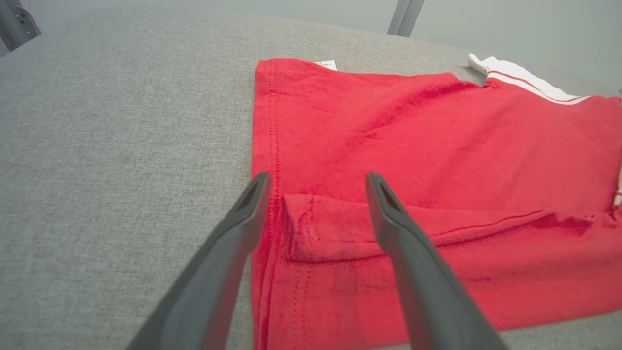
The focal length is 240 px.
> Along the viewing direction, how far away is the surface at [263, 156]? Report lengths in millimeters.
161 millimeters
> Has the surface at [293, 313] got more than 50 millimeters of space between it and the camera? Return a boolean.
true
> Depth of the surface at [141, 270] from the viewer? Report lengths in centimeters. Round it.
11 centimeters
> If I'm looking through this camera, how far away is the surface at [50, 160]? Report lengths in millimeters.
139 millimeters
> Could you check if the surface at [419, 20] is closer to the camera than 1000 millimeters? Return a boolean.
true
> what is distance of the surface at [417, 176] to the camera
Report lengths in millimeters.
174 millimeters
